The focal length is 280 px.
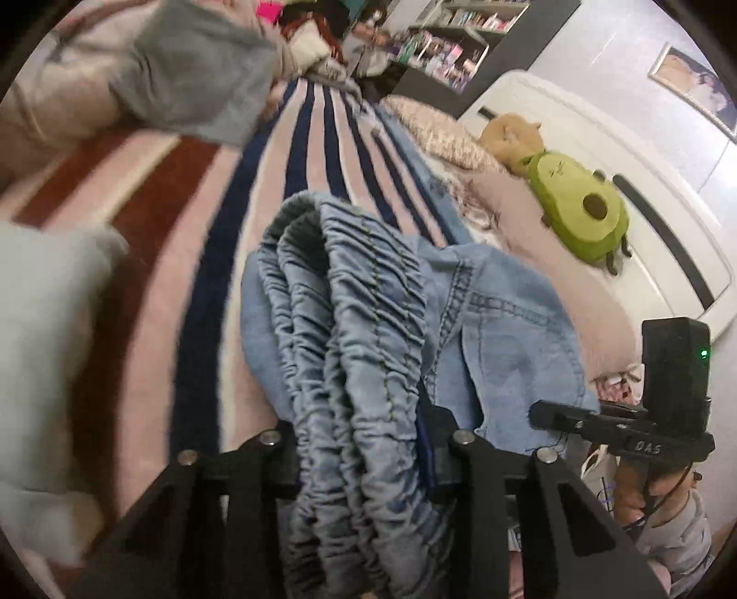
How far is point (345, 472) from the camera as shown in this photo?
7.3 centimetres

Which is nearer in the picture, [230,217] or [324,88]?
[230,217]

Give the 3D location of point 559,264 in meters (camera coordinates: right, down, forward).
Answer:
(0.421, -0.099, 0.505)

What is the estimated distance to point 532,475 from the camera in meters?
0.061

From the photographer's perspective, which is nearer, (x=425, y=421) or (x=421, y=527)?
(x=421, y=527)

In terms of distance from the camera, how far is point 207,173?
0.894 feet

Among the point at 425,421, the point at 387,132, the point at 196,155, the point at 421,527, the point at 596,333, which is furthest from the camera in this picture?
the point at 387,132

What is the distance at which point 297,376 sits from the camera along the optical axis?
9.2cm

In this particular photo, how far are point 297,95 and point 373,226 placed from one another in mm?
863

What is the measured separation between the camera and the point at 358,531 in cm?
6.5

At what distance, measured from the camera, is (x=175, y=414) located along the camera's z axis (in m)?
0.132

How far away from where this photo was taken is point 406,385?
0.089 meters

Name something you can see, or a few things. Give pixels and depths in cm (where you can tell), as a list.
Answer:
- light blue denim pants [502, 349]
- white headboard [653, 184]
- green avocado plush [581, 211]: 58.0 cm

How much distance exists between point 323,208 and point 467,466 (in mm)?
98

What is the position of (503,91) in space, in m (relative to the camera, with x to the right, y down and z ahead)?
(0.703, -1.122, 0.992)

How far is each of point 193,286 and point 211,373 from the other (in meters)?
0.073

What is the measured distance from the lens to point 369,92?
4.748ft

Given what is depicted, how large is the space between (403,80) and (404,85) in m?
0.024
